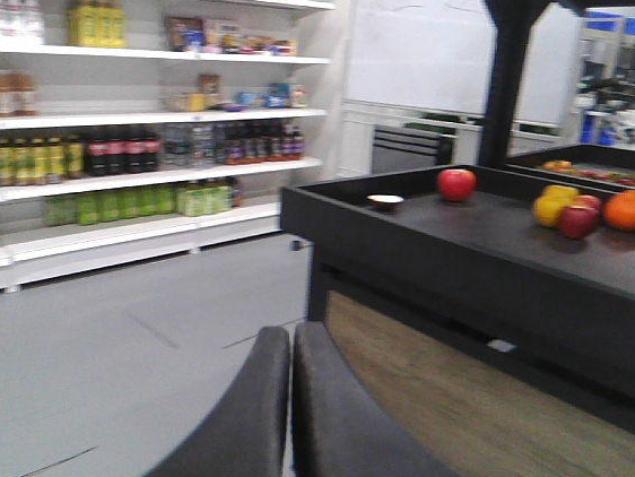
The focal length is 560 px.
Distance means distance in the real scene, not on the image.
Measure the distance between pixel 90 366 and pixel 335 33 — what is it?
7.799 feet

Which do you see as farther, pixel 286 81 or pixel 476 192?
pixel 286 81

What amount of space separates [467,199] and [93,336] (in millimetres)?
1410

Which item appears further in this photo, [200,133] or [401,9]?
[200,133]

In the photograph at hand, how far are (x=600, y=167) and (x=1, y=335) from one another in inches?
89.34

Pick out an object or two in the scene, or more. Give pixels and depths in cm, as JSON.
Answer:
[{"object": "grey floor", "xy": [114, 361], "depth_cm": 188.9}]

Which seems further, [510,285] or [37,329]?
[37,329]

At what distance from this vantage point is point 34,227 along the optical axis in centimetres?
267.3

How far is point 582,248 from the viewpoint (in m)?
1.169

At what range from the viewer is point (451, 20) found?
242.1 centimetres

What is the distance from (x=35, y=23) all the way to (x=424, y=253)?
2.058m

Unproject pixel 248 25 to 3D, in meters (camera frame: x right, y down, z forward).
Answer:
(-0.397, -1.221, 3.163)

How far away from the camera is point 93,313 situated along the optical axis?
220.2cm

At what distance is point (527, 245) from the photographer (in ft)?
3.784

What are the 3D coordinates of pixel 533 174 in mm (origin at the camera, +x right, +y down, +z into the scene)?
(622, -185, 1642)

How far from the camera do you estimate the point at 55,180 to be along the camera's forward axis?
8.070 ft

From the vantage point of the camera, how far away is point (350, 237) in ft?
3.602

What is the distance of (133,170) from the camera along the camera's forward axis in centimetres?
275.2
